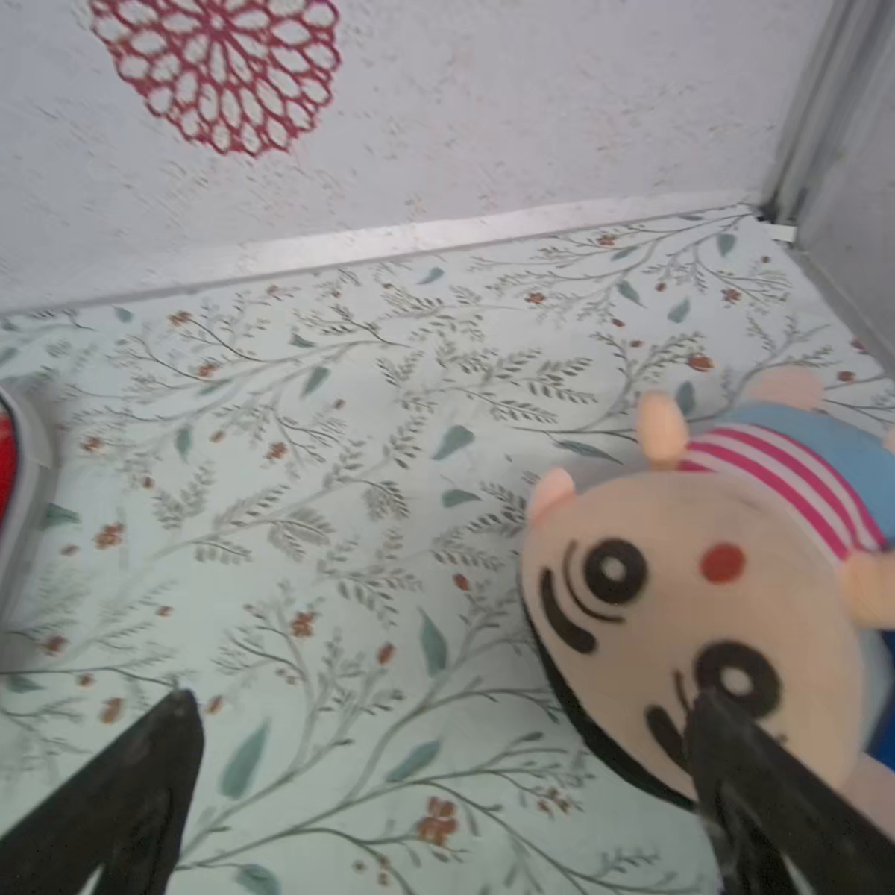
Sideways adjustment for the plush toy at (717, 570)?
Right: 85 mm
In gripper-forward terms, how far away is the plush toy from the tips?
Approximately 62 mm
